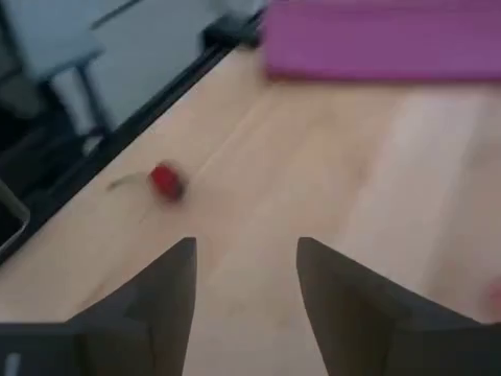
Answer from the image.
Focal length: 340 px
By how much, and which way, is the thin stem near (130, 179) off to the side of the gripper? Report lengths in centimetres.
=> 6.9 centimetres to the left
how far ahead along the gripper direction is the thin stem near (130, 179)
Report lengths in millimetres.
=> Around 113 millimetres
